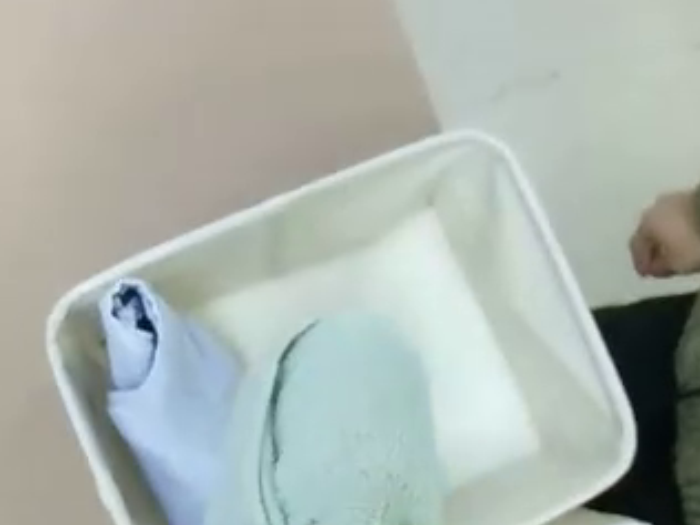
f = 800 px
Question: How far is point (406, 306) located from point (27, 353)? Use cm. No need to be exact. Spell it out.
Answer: twenty-seven centimetres

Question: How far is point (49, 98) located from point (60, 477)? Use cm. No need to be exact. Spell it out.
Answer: twenty-eight centimetres

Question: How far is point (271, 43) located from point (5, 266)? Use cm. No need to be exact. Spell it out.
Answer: twenty-six centimetres

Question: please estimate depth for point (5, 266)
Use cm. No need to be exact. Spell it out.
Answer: fifty-five centimetres

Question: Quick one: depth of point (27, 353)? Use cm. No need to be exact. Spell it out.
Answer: fifty-four centimetres

